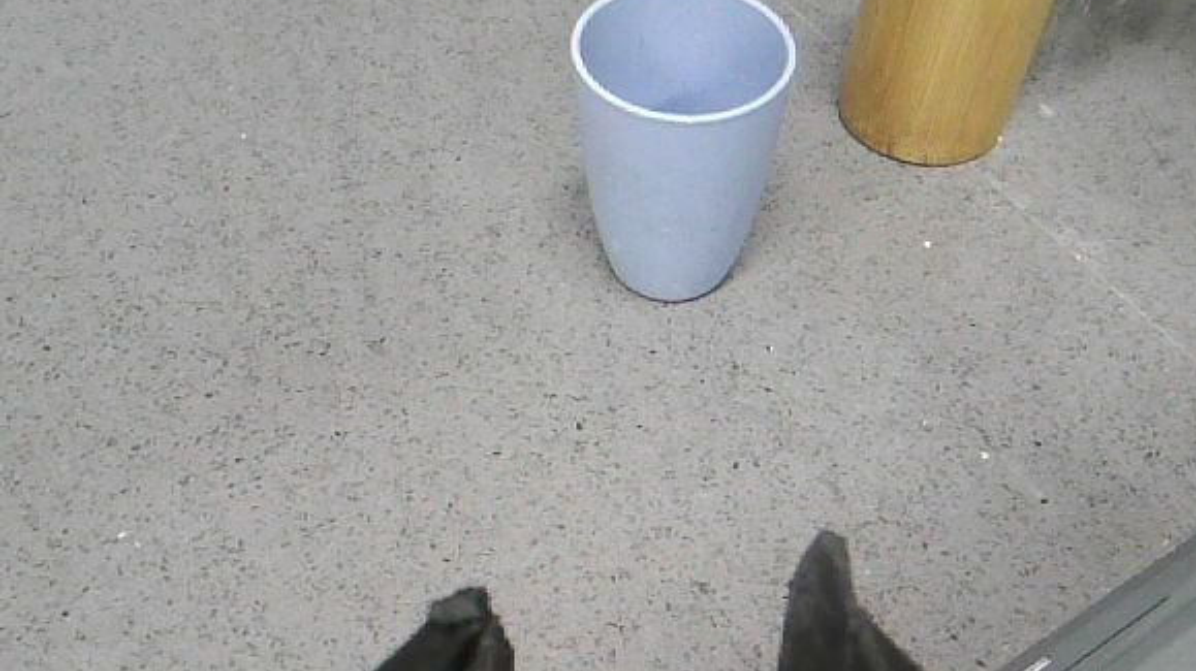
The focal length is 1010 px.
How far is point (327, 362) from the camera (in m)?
0.405
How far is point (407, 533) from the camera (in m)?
0.363
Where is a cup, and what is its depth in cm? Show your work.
Position in the image: (682, 65)
Edge pixels: (583, 142), (775, 142)
Apparent span = 775 − 583 = 192 px
Real span ≈ 6.9 cm
Depth = focal length × real span / apparent span = 1010 × 6.9 / 192 = 36.3 cm
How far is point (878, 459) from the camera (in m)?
0.388
